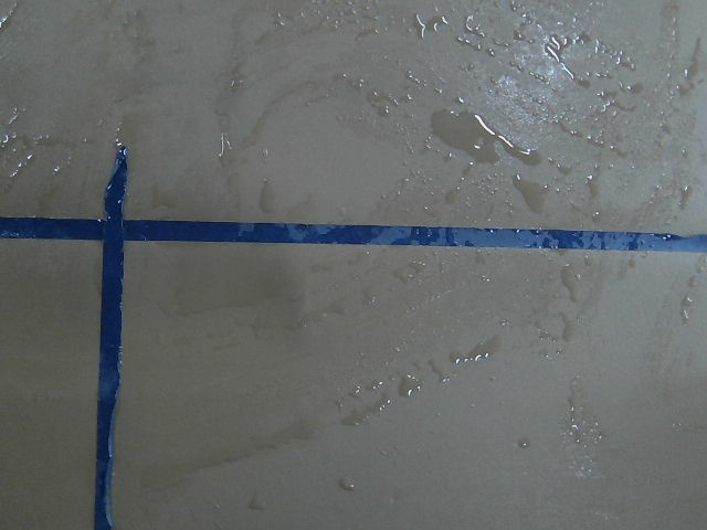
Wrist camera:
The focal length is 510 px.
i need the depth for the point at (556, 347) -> Roughly 10.8in.
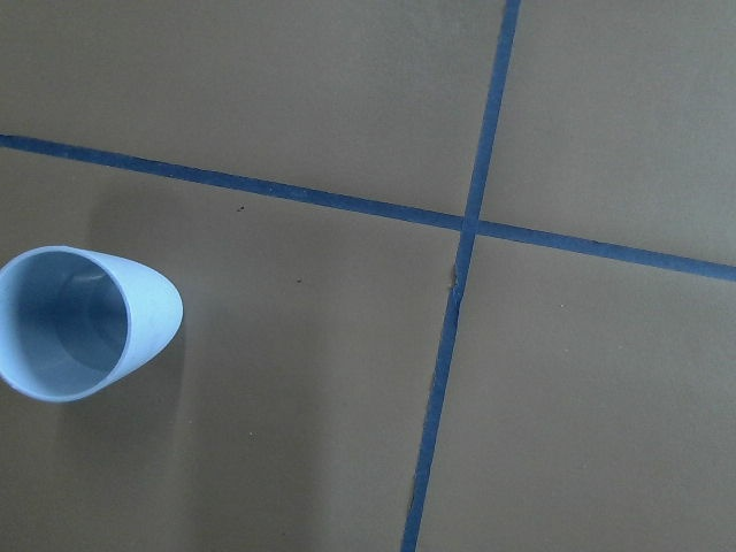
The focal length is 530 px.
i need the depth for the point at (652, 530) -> Roughly 14.6in.
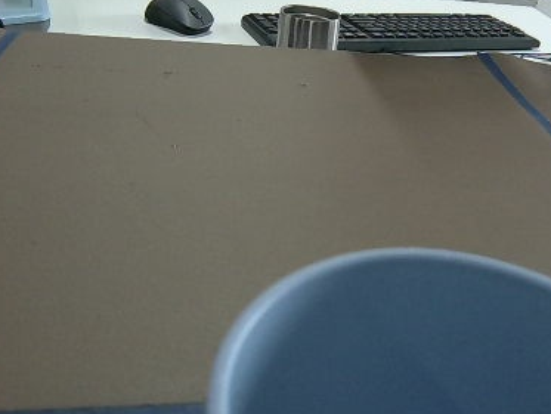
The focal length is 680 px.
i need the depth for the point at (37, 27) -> Roughly 33.5in.
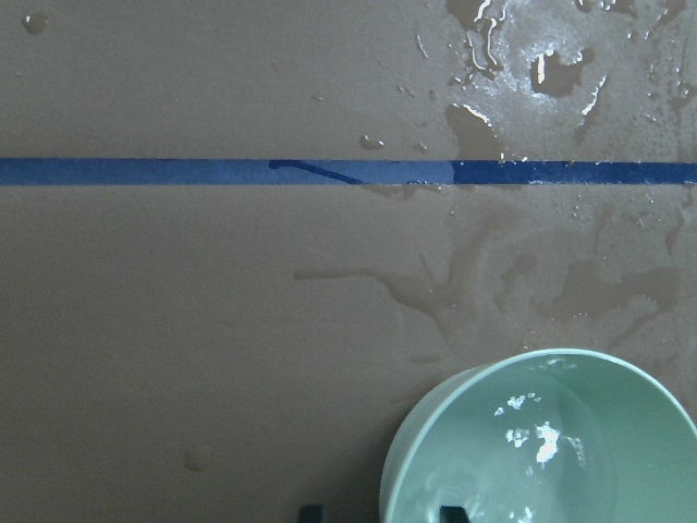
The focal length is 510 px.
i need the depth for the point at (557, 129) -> Roughly 8.6in.
